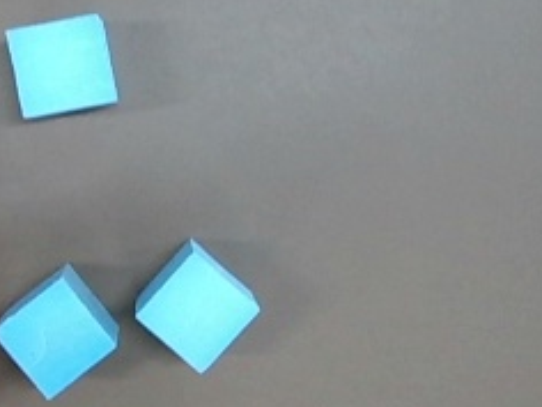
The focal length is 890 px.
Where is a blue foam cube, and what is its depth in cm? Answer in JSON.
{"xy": [58, 332], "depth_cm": 59.3}
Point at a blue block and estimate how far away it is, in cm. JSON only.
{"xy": [196, 309], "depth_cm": 59.8}
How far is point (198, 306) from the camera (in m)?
0.597
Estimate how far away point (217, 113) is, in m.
0.644
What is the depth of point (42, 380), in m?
0.595
